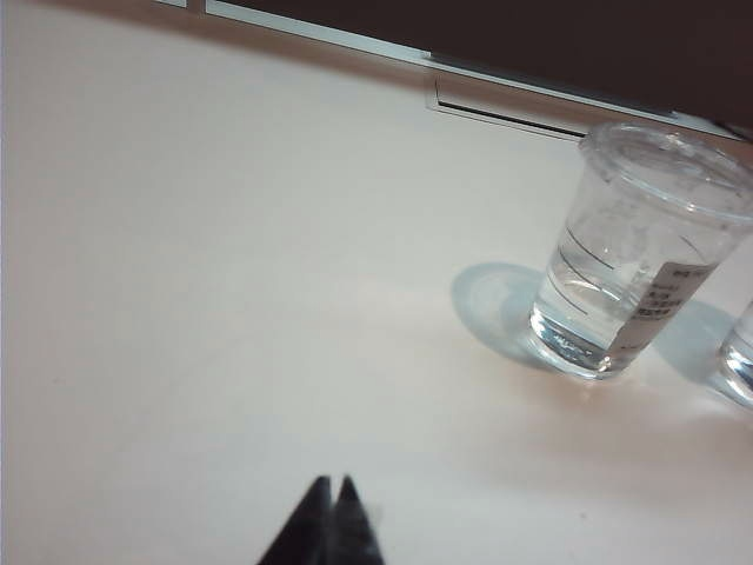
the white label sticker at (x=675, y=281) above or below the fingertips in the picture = above
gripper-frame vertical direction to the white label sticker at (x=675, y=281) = down
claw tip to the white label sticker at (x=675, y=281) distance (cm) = 22.3
